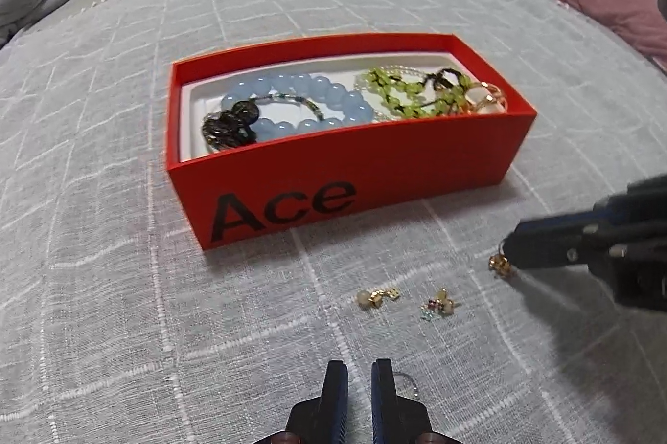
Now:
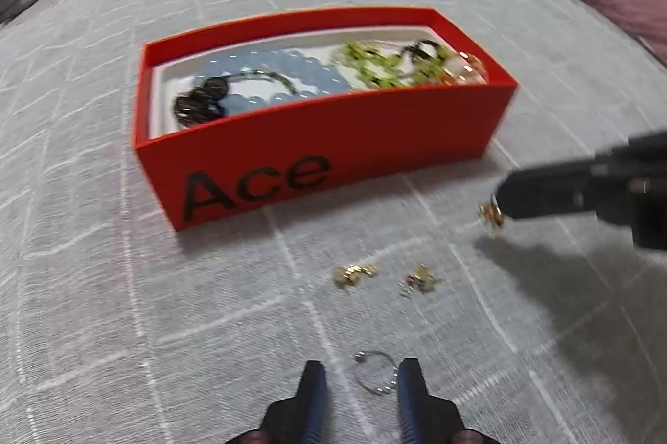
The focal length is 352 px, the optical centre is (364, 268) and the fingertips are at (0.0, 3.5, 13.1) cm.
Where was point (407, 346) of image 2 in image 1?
[427, 368]
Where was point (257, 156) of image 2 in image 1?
[286, 181]
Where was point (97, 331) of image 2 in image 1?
[123, 344]
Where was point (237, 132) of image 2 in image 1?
[266, 157]
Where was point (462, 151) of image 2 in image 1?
[481, 178]
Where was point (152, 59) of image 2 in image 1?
[180, 78]
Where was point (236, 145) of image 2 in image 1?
[268, 170]
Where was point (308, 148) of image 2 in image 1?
[334, 175]
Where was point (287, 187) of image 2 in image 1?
[313, 210]
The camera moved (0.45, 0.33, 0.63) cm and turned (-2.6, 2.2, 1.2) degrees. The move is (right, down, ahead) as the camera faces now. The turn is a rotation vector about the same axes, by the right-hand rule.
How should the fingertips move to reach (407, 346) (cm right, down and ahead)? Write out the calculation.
Same point in image 1: (427, 368)
Lens distortion: small
Corrected for the turn = (427, 368) rotated by (2.6, -2.2, -1.2) degrees = (414, 349)
Shift in x = 414 − 407 = 7 px, too small to triangulate
Depth ≈ 13.7 cm
Right of the camera = (x − centre x) × depth ÷ focal length = (407 − 364) × 13.7 ÷ 352 = 1.7 cm
Down from the camera = (y − centre y) × depth ÷ focal length = (346 − 268) × 13.7 ÷ 352 = 3.0 cm
From the fingertips = (right, down, depth) − fingertips = (1.7, 3.0, 13.7) − (0.0, 3.5, 13.1) = (1.7, -0.5, 0.6) cm
Between the fingers? maybe
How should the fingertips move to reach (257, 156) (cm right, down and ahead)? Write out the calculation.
Same point in image 1: (286, 181)
Lens distortion: too large to triangulate
Depth ≈ 13.7 cm
Right of the camera ≈ -4.5 cm
Down from the camera ≈ -4.7 cm
From the fingertips = (right, down, depth) − fingertips = (-4.5, -4.7, 13.7) − (0.0, 3.5, 13.1) = (-4.5, -8.2, 0.6) cm
Between the fingers? no
